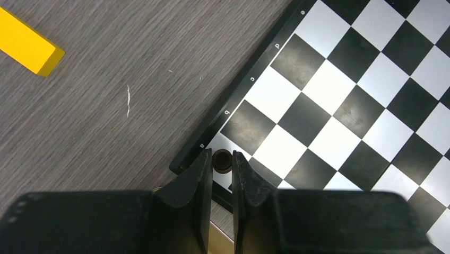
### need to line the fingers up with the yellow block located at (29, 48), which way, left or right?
Left

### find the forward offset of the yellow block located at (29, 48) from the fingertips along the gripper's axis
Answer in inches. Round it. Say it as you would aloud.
Three inches

